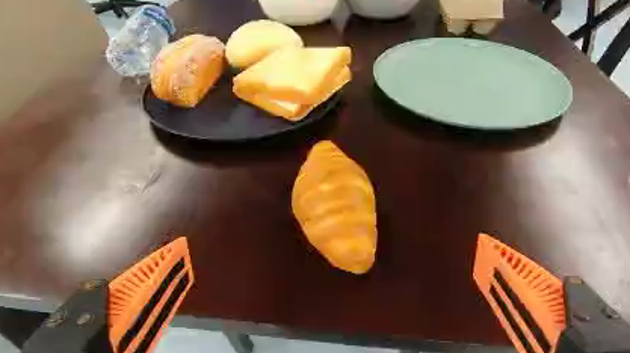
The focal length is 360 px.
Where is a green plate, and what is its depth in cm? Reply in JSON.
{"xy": [458, 82], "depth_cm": 49.3}
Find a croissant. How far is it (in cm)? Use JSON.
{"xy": [334, 199], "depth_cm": 27.5}
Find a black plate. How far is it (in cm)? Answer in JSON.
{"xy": [222, 119], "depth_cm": 43.0}
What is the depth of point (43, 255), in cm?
28.3
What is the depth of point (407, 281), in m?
0.27
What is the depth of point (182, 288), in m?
0.17
